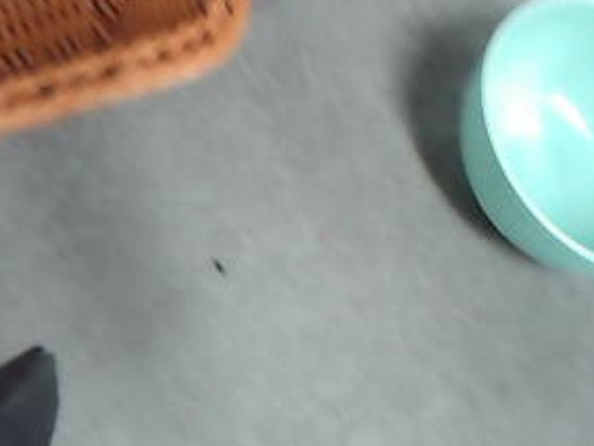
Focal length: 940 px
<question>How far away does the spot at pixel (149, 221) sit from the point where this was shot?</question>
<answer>~0.349 m</answer>
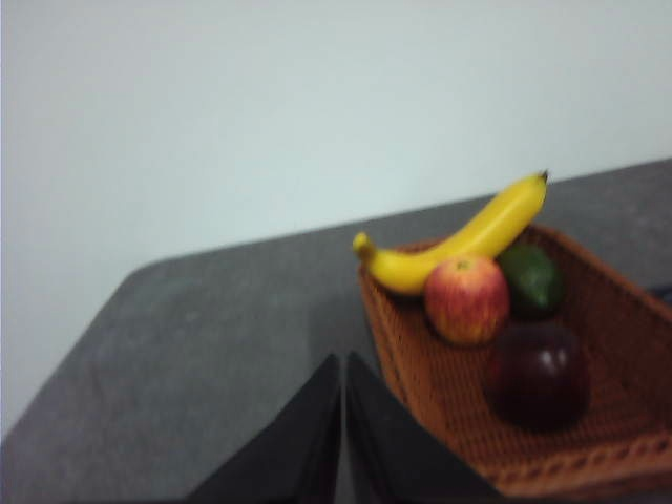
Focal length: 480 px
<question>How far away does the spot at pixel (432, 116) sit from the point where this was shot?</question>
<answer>~0.708 m</answer>
